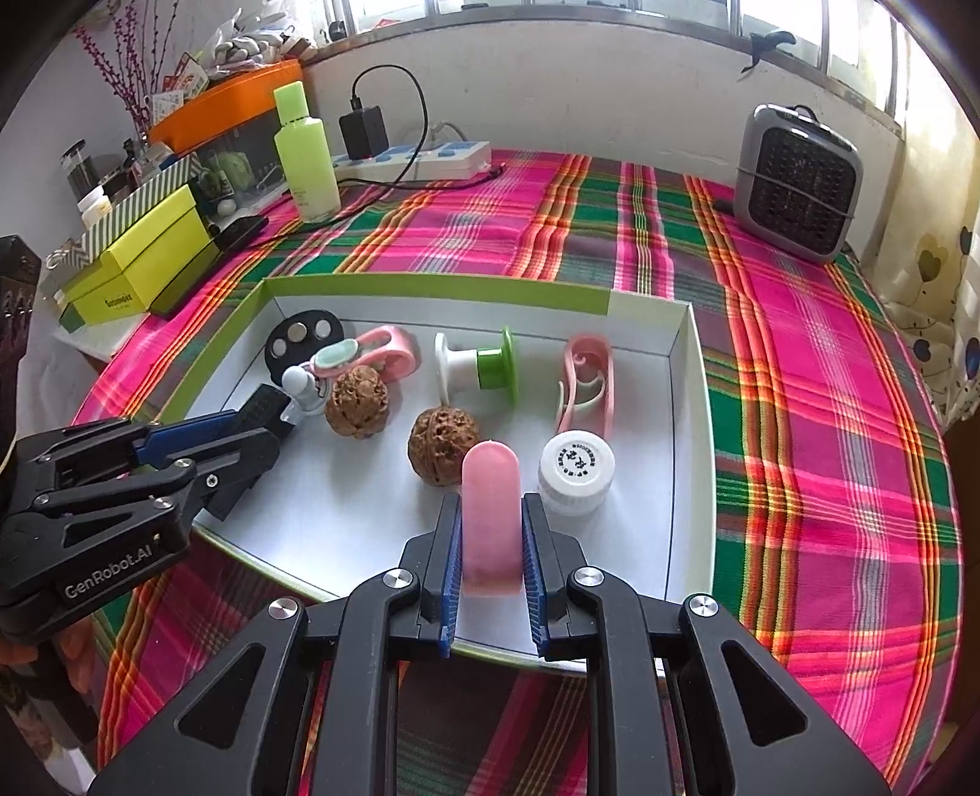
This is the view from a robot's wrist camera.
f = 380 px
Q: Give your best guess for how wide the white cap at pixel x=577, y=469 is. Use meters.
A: The white cap at pixel x=577, y=469: about 0.026 m.
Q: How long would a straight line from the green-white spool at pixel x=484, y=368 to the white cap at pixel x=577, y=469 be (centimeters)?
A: Just about 5.3 cm.
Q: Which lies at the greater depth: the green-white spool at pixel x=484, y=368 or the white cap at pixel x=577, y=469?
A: The more distant is the green-white spool.
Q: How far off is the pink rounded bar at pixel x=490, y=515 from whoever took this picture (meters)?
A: That's 0.106 m.
